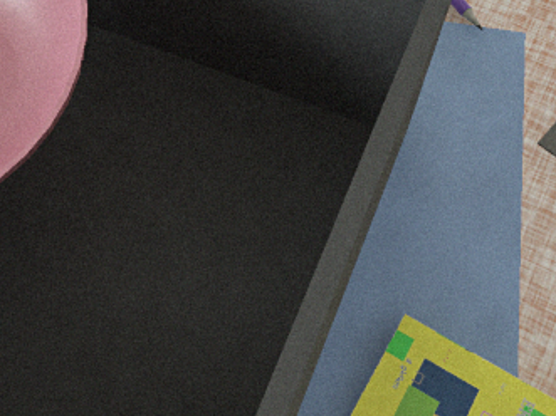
Q: Compute the depth of the surface at (308, 235) in camera coordinates.
A: 0.09 metres
B: 0.16 metres
C: 0.29 metres
D: 0.51 metres
A: D
Q: From the camera, how far is the surface at (266, 235)?
A: 0.51 metres
B: 1.14 metres
C: 0.76 metres
A: A
Q: Distance from the surface at (553, 326) to the surface at (199, 76)?
A: 0.10 metres
B: 0.17 metres
C: 0.28 metres
D: 0.06 metres
A: C
Q: Estimate depth: the surface at (199, 76).
A: 0.33 metres
B: 0.55 metres
A: B
Q: Compare the surface at (104, 374) with the surface at (279, 106): which one is closer to the camera?
A: the surface at (104, 374)
B: the surface at (279, 106)
A: A
Q: i need the depth for the surface at (553, 326)
A: 0.32 metres
B: 0.21 metres
C: 0.14 metres
D: 0.50 metres
A: D
Q: dist the surface at (266, 235) to the surface at (482, 239)?
A: 0.26 metres
B: 0.14 metres
C: 0.07 metres
A: B
